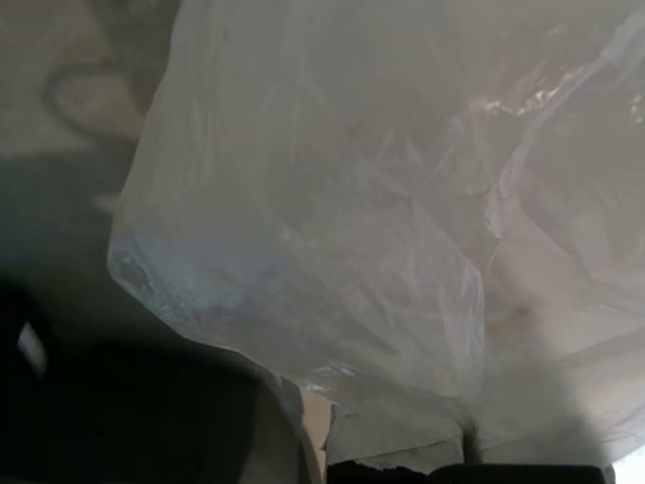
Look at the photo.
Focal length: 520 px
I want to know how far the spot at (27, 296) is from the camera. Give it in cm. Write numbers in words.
fifty-five centimetres

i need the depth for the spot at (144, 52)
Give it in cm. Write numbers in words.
forty-two centimetres

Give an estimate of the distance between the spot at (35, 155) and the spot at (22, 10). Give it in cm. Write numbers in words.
eleven centimetres

